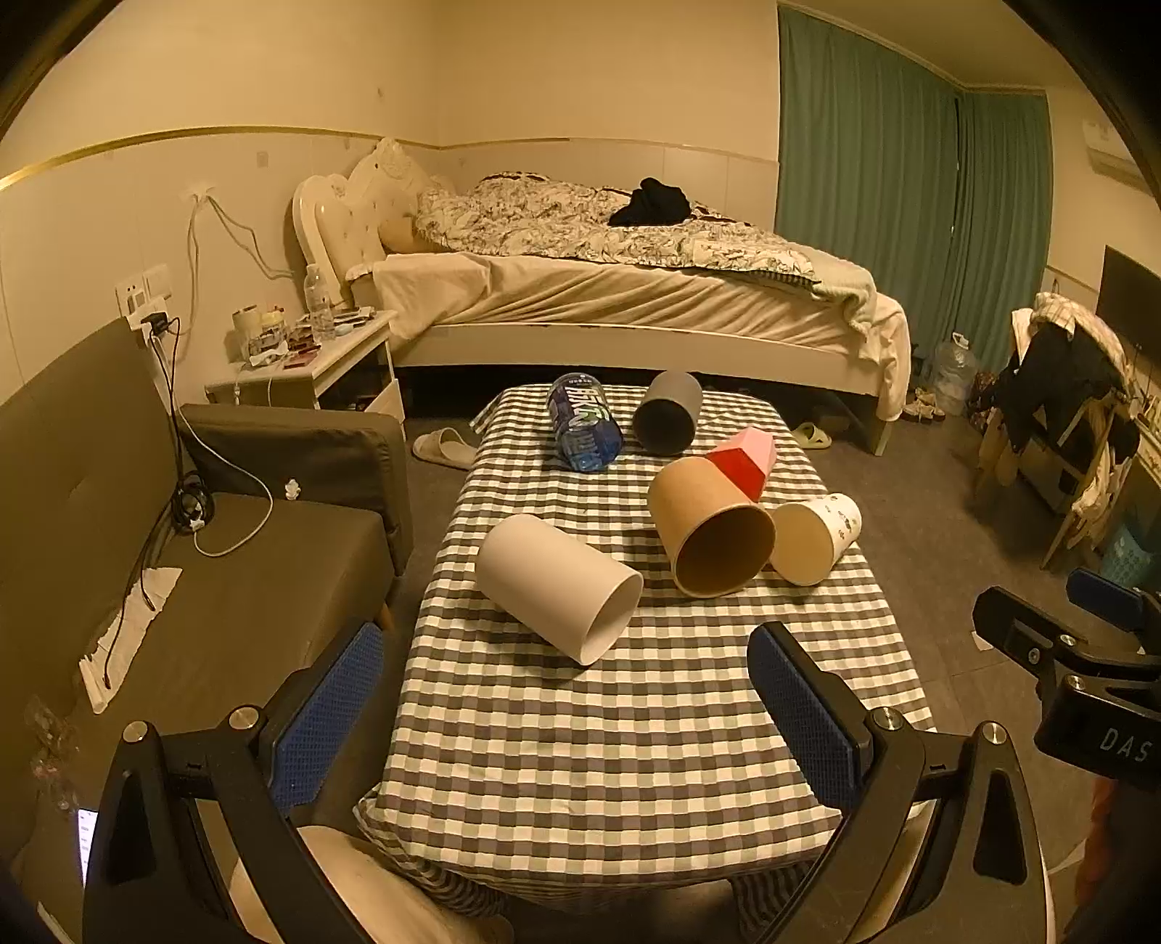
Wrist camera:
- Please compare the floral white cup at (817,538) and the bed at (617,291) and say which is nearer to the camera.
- the floral white cup
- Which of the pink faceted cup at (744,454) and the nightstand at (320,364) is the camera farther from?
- the nightstand
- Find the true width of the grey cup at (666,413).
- around 6.5 centimetres
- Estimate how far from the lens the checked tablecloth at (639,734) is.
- around 24.7 centimetres
